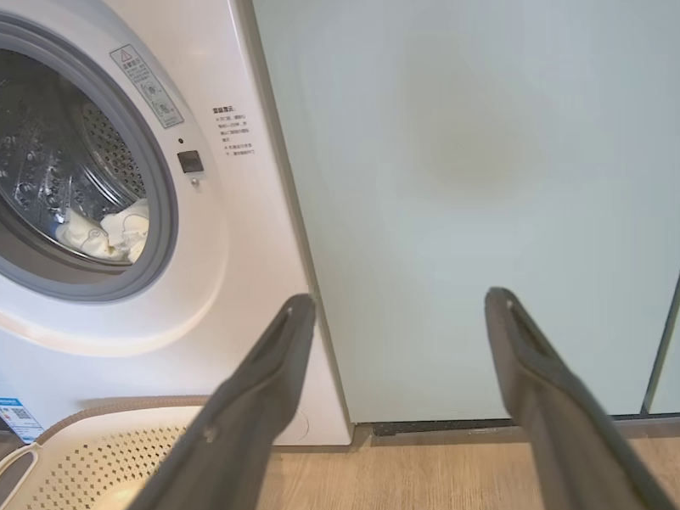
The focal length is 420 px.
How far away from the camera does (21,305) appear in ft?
2.015

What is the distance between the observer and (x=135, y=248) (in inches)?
24.25

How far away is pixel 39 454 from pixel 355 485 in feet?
1.417

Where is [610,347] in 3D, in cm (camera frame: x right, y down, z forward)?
(33.4, 11.6, 47.8)

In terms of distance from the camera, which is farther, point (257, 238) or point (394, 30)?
point (257, 238)

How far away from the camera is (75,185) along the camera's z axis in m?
0.613

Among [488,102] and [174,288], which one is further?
[174,288]

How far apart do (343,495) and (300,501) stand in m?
0.063

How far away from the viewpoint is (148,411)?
0.641 m

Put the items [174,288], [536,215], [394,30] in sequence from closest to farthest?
[394,30]
[536,215]
[174,288]

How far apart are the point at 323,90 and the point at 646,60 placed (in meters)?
0.284

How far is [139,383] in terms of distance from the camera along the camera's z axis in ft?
2.103

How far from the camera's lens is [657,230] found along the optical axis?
1.289 ft

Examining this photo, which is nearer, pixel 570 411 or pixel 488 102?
pixel 570 411

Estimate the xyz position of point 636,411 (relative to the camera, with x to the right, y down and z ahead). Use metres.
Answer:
(0.410, 0.220, 0.530)

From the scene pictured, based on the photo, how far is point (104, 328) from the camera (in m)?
0.613

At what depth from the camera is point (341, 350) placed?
541 mm

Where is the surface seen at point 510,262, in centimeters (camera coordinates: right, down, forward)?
(18.5, 0.9, 43.8)

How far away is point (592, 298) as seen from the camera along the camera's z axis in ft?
1.461

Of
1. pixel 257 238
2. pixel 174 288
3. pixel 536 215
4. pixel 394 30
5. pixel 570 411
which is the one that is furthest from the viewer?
pixel 174 288

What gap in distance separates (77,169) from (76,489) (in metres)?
0.457

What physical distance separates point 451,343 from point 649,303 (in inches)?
9.29

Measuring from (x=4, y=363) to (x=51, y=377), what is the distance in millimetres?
72
